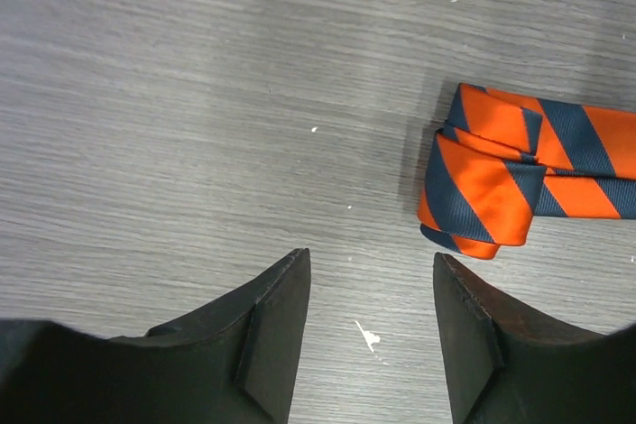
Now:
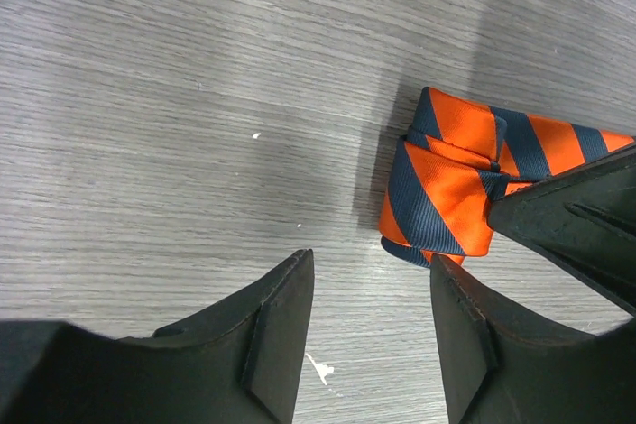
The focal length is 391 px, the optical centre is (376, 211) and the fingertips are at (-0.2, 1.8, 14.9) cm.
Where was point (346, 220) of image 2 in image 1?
[392, 205]
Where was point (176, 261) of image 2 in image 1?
[251, 229]
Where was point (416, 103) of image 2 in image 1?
[453, 98]
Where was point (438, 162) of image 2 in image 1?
[466, 153]
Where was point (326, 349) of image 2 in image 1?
[372, 319]
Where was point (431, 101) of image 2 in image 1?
[461, 96]
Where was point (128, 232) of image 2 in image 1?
[218, 204]
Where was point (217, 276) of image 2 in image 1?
[282, 244]
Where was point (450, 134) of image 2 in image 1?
[480, 127]
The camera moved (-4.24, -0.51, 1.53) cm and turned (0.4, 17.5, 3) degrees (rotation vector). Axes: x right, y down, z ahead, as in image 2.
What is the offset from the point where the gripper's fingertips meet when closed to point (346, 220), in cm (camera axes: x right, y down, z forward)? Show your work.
Same point in image 1: (392, 205)
Lens distortion: small
Corrected for the turn = (392, 205) rotated by (-0.4, -17.5, -3) degrees = (270, 210)
Parallax in x = 270 - 346 = -76 px
Pixels from centre = 270 - 376 = -106 px
Depth = (focal length · move right - pixels from centre · move ahead) / parallax = (391 · (-4.24) - (-106) · 1.53) / (-76) = (-1657.84 - (-162.18)) / (-76) = -1495.66 / (-76) = 19.7 cm
Right of the camera = (x - centre x) · depth / focal length = (346 - 376) · 19.7 / 391 = -1.5 cm
Down from the camera = (y - centre y) · depth / focal length = (220 - 211) · 19.7 / 391 = 0.5 cm
Offset = (right, down, depth) - fingertips = (-1.5, 0.5, 19.7) - (-0.2, 1.8, 14.9) = (-1.3, -1.3, 4.8) cm
Would closing now pinch that exact spot? no
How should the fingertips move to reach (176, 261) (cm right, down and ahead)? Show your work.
Same point in image 1: (251, 229)
Lens distortion: small
Corrected for the turn = (251, 229) rotated by (-0.4, -17.5, -3) degrees = (101, 246)
Parallax in x = 101 - 176 = -75 px
Pixels from centre = 101 - 376 = -275 px
Depth = (focal length · move right - pixels from centre · move ahead) / parallax = (391 · (-4.24) - (-275) · 1.53) / (-75) = (-1657.84 - (-420.75)) / (-75) = -1237.09 / (-75) = 16.5 cm
Right of the camera = (x - centre x) · depth / focal length = (176 - 376) · 16.5 / 391 = -8.4 cm
Down from the camera = (y - centre y) · depth / focal length = (261 - 211) · 16.5 / 391 = 2.1 cm
Offset = (right, down, depth) - fingertips = (-8.4, 2.1, 16.5) - (-0.2, 1.8, 14.9) = (-8.2, 0.3, 1.6) cm
Would closing now pinch that exact spot? no
